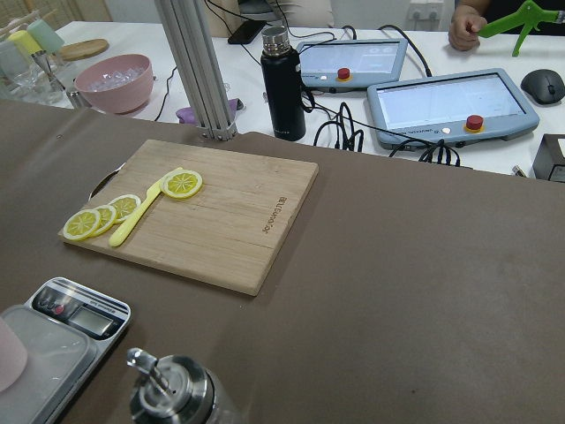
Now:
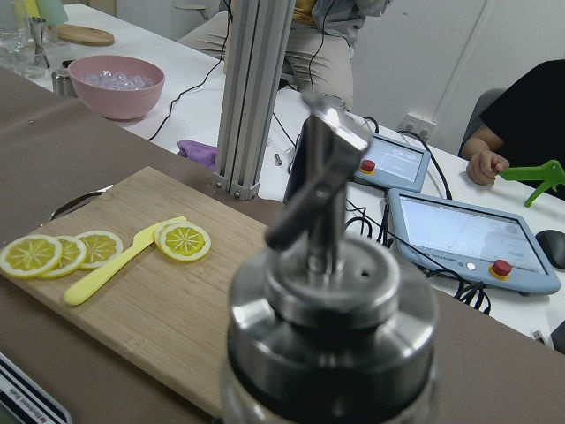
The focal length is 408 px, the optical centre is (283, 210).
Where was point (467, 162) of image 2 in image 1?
[448, 34]
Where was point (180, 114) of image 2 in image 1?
[176, 88]
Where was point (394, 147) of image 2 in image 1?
[371, 47]
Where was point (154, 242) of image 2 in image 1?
[161, 191]
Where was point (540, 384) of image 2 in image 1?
[484, 204]
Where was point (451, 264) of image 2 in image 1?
[427, 134]
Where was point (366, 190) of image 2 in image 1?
[349, 96]
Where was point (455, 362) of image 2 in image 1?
[408, 207]
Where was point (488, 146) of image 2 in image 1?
[474, 9]
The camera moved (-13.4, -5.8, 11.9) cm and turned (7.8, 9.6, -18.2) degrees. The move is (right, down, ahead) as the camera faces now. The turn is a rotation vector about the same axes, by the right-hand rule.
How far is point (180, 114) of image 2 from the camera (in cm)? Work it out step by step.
In image 1: (176, 88)
Lens distortion: small
Without the rotation = (176, 88) rotated by (-7.8, -9.6, 18.2) degrees = (142, 103)
Disparity in x = 142 - 180 = -38 px
Pixels from centre = 142 - 283 = -141 px
Depth = (focal length * move right - pixels from centre * move ahead) / disparity = (408 * (-13.4) - (-141) * 11.9) / (-38) = (-5467.2 - (-1677.9)) / (-38) = -3789.3 / (-38) = 99.7 cm
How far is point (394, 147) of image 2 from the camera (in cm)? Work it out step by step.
In image 1: (371, 47)
Lens distortion: small
Without the rotation = (371, 47) rotated by (-7.8, -9.6, 18.2) degrees = (335, 134)
Disparity in x = 335 - 394 = -59 px
Pixels from centre = 335 - 283 = 52 px
Depth = (focal length * move right - pixels from centre * move ahead) / disparity = (408 * (-13.4) - 52 * 11.9) / (-59) = (-5467.2 - 618.8) / (-59) = -6086 / (-59) = 103.2 cm
